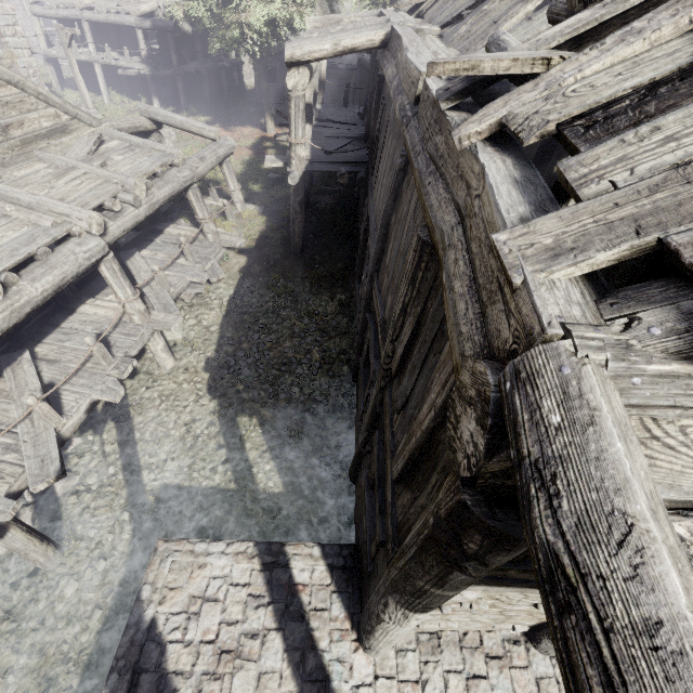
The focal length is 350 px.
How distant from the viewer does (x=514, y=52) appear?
2.82m

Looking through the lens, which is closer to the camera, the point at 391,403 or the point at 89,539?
the point at 391,403

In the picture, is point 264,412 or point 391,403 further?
point 264,412

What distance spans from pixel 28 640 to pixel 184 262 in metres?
8.90

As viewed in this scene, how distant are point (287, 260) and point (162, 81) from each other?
24.6 metres

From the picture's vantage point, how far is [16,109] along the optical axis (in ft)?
24.6

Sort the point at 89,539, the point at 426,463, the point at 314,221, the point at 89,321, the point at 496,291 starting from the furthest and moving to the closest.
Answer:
the point at 314,221, the point at 89,321, the point at 89,539, the point at 426,463, the point at 496,291

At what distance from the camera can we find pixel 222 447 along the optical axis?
836 centimetres

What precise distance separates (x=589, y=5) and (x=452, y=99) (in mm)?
1365

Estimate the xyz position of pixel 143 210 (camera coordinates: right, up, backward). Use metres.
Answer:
(-4.88, 3.26, -8.32)

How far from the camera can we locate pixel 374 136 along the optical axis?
899 cm

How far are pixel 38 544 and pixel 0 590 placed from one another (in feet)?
4.44

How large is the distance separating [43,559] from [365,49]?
40.7 feet

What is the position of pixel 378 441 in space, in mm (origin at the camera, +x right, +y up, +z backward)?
(441, -1307, -4781)

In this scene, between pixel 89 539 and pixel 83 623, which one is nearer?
pixel 83 623

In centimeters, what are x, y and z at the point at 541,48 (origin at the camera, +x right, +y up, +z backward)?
(157, 240, -279)

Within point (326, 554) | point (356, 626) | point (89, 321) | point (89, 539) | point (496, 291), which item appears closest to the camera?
point (496, 291)

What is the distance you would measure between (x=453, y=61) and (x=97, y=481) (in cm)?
981

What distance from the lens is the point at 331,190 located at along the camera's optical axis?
49.8ft

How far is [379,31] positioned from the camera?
7.51 meters

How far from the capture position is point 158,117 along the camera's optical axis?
11117mm

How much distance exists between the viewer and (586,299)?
1537 mm

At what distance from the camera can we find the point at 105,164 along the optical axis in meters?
8.36
